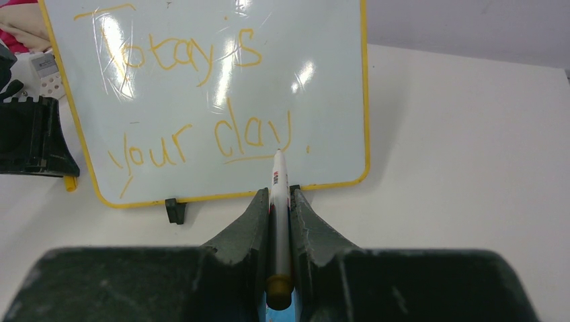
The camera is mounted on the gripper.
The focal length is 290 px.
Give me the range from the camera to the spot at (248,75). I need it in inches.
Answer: That's 13.0 in.
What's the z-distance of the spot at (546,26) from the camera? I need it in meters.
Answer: 0.505 m or so.
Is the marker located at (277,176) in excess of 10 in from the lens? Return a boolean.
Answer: False
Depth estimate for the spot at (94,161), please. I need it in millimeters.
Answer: 357 mm.
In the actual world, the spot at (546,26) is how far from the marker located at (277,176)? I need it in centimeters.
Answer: About 62.1 cm, straight-line.
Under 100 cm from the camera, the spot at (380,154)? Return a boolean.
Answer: True
